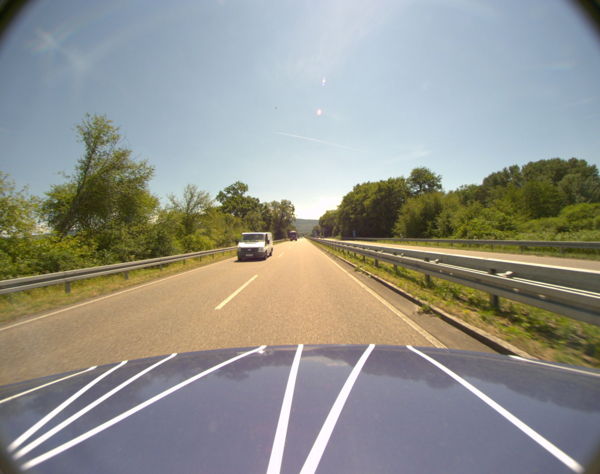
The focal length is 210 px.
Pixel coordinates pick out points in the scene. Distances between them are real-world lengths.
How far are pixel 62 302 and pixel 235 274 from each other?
530 cm

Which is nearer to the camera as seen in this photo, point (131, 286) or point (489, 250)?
point (131, 286)

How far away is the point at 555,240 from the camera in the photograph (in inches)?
516

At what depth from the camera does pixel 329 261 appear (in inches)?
526

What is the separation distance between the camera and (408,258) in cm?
656

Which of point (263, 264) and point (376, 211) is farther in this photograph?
point (376, 211)

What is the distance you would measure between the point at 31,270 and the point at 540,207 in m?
102

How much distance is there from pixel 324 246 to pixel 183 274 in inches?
781

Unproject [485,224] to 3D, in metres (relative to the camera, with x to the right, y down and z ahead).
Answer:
(17.30, -1.39, 19.82)

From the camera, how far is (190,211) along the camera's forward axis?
2618 centimetres

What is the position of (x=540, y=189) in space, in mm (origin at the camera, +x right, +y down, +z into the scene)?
(71053, -14839, 62536)

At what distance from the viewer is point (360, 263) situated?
11.5 meters

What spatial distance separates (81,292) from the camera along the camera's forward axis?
310 inches

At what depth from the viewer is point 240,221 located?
40.5 metres

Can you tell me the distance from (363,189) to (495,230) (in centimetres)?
4042

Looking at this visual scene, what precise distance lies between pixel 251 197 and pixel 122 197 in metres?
43.3

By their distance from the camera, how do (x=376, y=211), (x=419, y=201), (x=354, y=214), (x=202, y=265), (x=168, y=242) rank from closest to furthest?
(x=202, y=265), (x=168, y=242), (x=419, y=201), (x=376, y=211), (x=354, y=214)

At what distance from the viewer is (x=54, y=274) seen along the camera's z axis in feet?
29.1

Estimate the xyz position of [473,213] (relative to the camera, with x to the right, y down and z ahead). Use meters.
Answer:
(17.68, -2.69, 21.69)

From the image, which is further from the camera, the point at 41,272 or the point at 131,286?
the point at 41,272

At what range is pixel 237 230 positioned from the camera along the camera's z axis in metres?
36.9

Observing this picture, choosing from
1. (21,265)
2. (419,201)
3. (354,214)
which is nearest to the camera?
(21,265)

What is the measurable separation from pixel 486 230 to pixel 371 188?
3931 cm
